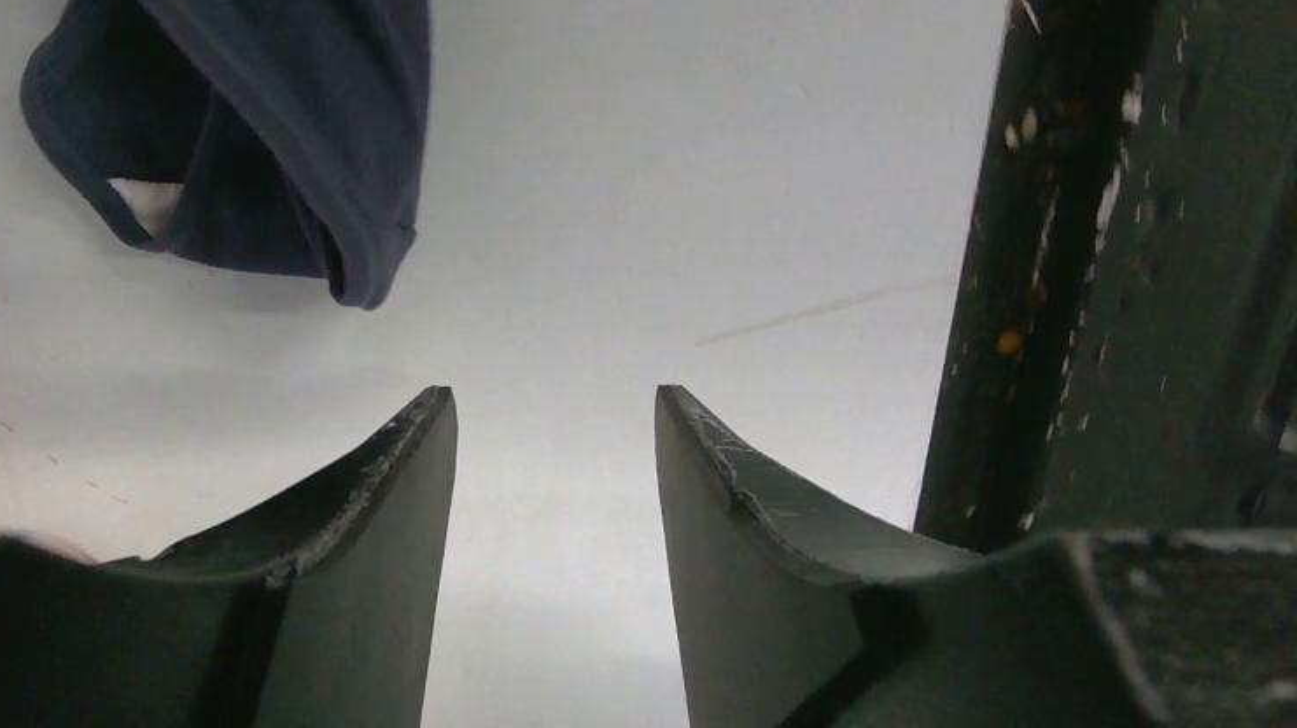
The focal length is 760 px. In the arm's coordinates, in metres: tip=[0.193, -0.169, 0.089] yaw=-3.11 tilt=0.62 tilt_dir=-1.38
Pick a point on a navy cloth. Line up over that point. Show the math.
Navy cloth: pixel (165, 76)
Going straight down, the gripper lands at: (585, 304)
Error right in the image: about -0.119 m
Error up in the image: about 0.067 m
Image right, in the arm's axes = (cos(yaw), sin(yaw)) = (cos(-3.11), sin(-3.11)) = (-1.000, -0.032)
Image up, in the arm's axes = (-sin(yaw), cos(yaw)) = (0.032, -1.000)
Move = error right * image right + error up * image up = -0.119 * (-1.000, -0.032) + 0.067 * (0.032, -1.000) = (0.121, -0.063) m
New position = tip + move = (0.193, -0.169) + (0.121, -0.063) = (0.314, -0.232) m
Length of the move = sqrt(0.121^2 + (-0.063)^2) = 0.136 m
Lined up already (within 0.02 m)? 0.136 >= 0.02, so no
